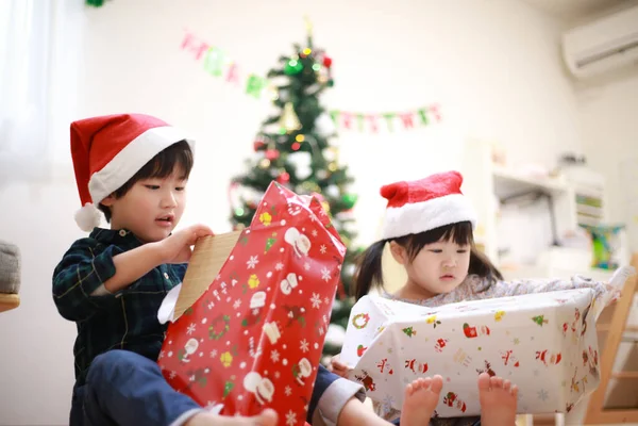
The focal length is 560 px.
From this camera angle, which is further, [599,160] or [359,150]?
[599,160]

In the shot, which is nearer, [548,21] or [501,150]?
[501,150]

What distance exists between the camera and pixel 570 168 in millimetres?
3773

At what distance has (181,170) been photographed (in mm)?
1158

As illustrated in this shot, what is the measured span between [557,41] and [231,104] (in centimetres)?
276

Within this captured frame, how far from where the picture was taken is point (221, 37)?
8.58ft

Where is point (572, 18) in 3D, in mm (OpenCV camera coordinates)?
(1874, -1434, 4152)

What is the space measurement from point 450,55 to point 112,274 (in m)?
3.03

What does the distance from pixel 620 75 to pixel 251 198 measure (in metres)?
3.06

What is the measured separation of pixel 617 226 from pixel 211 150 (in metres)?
2.68

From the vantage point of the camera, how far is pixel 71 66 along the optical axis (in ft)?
6.81

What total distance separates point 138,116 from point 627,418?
1853 millimetres

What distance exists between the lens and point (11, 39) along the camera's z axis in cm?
182

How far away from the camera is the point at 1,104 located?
5.86 feet

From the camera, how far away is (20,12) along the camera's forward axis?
6.14 feet

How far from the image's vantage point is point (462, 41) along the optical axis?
3594 millimetres

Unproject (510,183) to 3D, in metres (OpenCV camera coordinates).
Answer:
(1.18, -0.18, 3.45)

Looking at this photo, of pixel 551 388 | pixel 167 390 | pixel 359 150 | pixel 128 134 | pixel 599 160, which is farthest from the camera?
pixel 599 160

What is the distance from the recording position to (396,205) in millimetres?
1504

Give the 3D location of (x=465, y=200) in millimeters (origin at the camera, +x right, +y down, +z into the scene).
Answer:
(382, -32, 1469)

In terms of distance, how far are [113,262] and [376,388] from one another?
0.54m

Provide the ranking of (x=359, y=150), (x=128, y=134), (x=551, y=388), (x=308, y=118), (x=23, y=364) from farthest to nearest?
(x=359, y=150)
(x=308, y=118)
(x=23, y=364)
(x=128, y=134)
(x=551, y=388)

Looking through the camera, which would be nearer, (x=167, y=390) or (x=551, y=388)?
(x=167, y=390)
